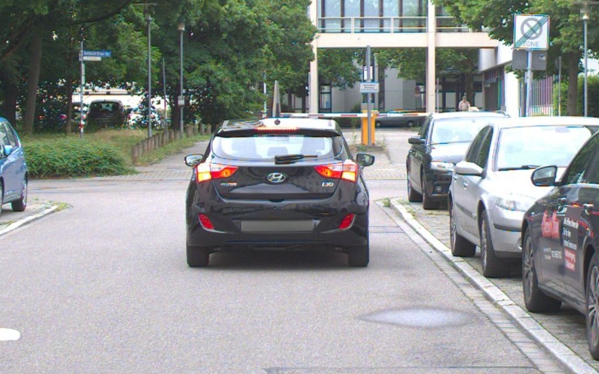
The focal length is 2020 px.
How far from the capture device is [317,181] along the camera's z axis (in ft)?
61.7

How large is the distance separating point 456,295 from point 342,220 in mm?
2440

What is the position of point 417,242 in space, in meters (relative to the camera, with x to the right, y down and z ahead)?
(1.34, 0.63, 23.01)

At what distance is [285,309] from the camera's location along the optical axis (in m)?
15.4

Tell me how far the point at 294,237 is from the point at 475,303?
3041mm

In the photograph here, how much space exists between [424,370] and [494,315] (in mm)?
3125

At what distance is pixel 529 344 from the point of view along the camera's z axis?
13.4m

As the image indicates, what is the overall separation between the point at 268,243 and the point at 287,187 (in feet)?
1.81

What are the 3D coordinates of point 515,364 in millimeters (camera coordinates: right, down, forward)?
(1289, 1055, 12101)

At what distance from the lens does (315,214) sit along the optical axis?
1895 cm

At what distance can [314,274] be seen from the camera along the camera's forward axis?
739 inches

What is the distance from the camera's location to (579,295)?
525 inches

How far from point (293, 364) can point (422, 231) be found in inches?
524

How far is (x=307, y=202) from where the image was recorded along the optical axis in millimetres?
18611

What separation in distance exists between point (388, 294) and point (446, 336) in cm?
310

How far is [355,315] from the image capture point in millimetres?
14916

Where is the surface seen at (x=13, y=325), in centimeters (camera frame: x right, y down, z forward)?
(-209, 101, 1477)

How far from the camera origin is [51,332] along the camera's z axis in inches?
556
